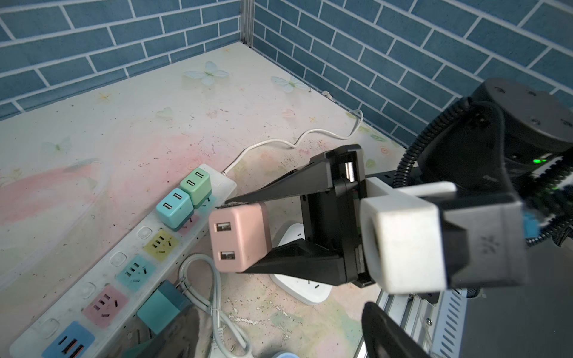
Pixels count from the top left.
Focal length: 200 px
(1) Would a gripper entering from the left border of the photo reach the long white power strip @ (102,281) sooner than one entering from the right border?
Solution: yes
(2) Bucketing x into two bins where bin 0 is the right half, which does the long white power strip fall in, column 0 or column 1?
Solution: column 1
